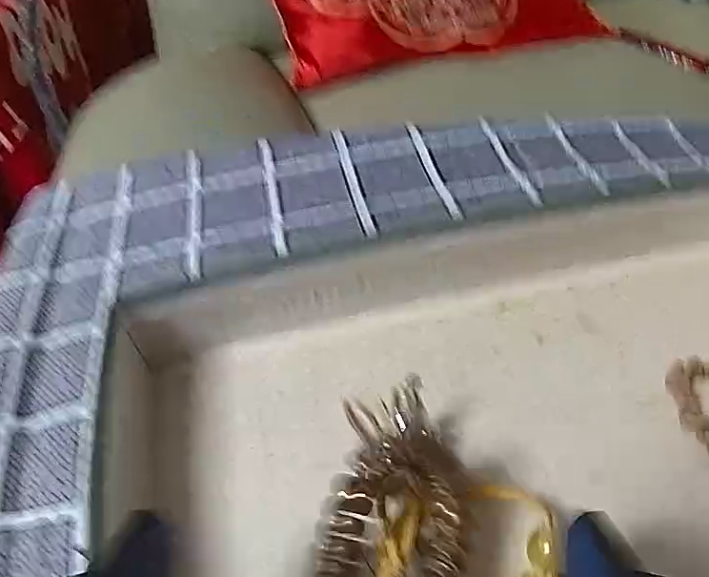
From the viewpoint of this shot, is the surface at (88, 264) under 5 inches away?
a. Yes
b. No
b
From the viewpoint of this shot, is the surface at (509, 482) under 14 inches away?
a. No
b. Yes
b
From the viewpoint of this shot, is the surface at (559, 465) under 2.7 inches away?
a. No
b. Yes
a
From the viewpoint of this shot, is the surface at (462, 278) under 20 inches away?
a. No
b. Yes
b
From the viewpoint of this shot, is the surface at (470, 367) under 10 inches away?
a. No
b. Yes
b
